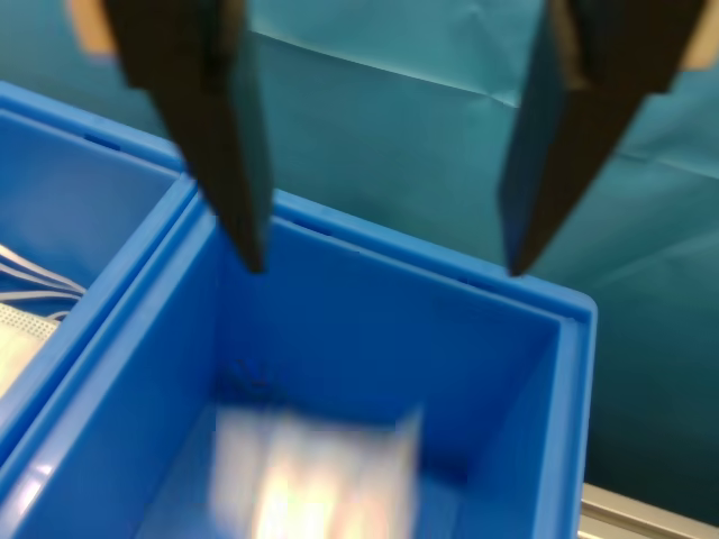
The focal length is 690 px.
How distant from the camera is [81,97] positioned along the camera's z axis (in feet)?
1.429

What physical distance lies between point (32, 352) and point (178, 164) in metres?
0.129

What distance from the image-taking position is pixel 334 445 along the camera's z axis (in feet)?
1.099

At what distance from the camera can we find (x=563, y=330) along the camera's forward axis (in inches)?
9.97

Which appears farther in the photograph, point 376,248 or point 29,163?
point 29,163

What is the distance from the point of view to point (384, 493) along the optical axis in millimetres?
326

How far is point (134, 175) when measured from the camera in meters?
0.271

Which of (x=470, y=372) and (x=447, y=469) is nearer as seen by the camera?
(x=470, y=372)

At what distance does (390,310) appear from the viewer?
0.906 feet

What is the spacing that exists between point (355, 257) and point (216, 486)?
0.132 m

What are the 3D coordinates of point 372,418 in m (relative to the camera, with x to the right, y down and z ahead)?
(0.005, 0.073, 0.335)

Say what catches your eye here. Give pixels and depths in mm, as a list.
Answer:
- cotton packet (315, 471): 325 mm

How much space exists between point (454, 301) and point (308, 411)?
0.380ft

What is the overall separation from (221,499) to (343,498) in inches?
2.14

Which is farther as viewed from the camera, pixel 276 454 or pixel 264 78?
pixel 264 78

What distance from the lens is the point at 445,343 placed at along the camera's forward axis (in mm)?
281

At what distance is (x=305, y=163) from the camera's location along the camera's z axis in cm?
43.8

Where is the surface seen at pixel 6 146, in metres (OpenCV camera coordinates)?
(-0.144, -0.049, 0.284)
